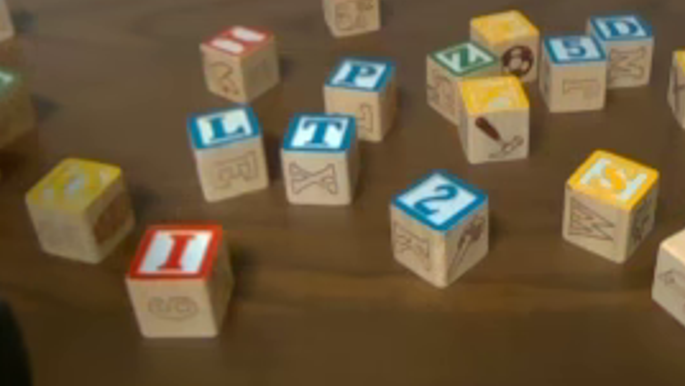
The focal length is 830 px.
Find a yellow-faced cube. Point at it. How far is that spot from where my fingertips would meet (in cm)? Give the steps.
Where the fingertips would meet: at (436, 376), depth ≈ 9.5 cm
Yellow-faced cube: at (80, 208), depth ≈ 33.7 cm
Ahead = object depth - fingertip depth = 33.7 - 9.5 = 24.2 cm
Right of the fingertips ≈ -14.6 cm
Down from the fingertips ≈ 2.1 cm
Straight-line distance = √(ahead² + right² + down²) = √(24.2² + (-14.6)² + 2.1²) = 28.3 cm
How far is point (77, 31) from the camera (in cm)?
53.5
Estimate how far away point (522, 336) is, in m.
0.315
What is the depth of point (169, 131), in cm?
43.5
